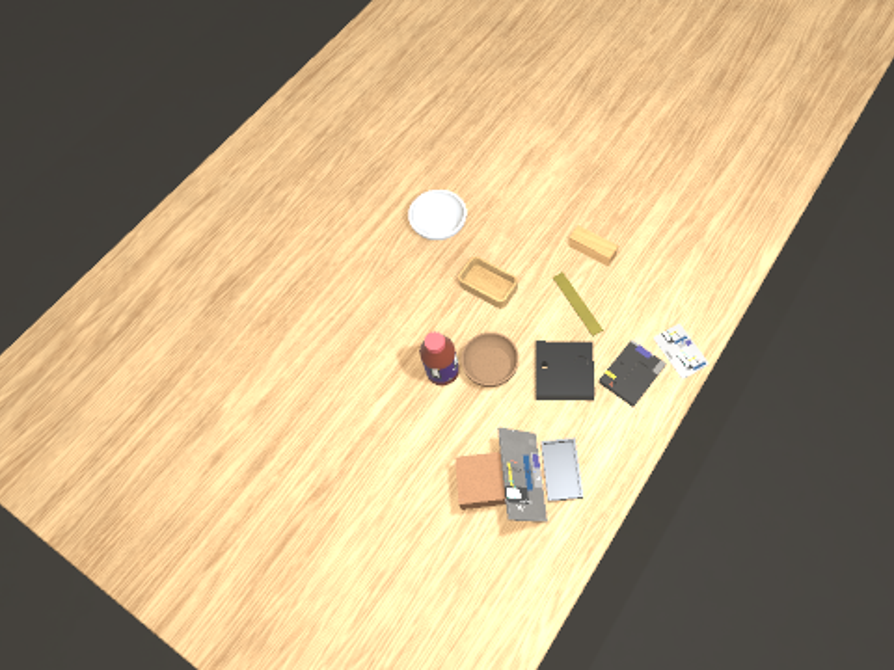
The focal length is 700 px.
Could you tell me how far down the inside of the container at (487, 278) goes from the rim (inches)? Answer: 0.9
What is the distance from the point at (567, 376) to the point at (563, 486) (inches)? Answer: 6.8
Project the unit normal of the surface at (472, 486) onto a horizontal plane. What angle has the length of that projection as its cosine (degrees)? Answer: 90
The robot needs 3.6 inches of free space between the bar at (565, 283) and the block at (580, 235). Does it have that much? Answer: no
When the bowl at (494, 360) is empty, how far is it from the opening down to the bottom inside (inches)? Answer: 1.0
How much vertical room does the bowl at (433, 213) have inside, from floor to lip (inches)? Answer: 1.0
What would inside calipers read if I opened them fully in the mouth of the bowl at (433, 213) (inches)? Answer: 3.7
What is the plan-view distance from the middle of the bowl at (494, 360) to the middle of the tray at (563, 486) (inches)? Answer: 8.1
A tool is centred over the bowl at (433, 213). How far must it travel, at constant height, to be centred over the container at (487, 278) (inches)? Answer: 6.3
